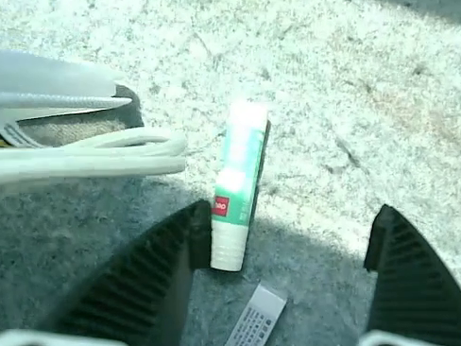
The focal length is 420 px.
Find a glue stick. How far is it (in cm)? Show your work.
Location: (247, 118)
Edge pixels: (221, 269), (251, 102)
Apparent size = √((251 − 221)² + (269 − 102)²) = 170 px
Actual size ≈ 8.7 cm
Distance = focal length × actual size ÷ apparent size = 420 × 8.7 ÷ 170 = 21.5 cm
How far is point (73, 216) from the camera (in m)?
0.233
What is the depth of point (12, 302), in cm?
22.7
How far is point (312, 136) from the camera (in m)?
0.227
